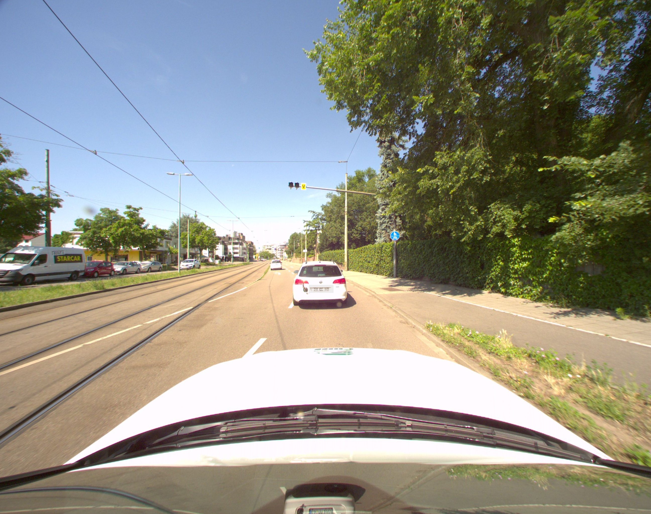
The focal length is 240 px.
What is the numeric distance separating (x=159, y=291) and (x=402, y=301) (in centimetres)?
1113

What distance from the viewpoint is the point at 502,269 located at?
8.65m

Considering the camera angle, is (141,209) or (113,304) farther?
(141,209)

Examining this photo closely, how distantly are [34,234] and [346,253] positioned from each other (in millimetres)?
25527

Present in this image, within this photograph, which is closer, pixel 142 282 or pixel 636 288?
pixel 636 288

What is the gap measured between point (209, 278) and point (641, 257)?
21645 millimetres

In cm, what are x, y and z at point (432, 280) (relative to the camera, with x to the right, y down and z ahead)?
(535, 130, 1268)

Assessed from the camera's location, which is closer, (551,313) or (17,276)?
(551,313)

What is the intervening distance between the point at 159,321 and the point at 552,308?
386 inches

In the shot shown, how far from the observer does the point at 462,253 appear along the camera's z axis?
10951mm

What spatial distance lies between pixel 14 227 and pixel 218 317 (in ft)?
73.3

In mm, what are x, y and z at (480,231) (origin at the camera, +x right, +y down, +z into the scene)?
(6063, -965, 9801)

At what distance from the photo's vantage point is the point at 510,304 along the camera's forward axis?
6.74 meters

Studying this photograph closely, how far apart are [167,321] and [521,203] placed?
1097 cm

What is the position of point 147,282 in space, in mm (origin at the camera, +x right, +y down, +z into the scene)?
(-11525, 1661, 15410)

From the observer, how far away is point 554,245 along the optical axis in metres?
7.11

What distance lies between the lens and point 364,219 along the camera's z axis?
132ft

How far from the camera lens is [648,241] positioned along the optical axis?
17.1 feet

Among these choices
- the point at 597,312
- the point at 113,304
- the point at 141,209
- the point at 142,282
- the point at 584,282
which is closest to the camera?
the point at 597,312

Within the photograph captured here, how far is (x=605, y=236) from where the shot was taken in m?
5.94

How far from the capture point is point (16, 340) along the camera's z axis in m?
4.62

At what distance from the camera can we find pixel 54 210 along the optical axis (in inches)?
680

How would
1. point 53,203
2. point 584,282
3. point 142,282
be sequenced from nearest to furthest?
point 584,282
point 142,282
point 53,203
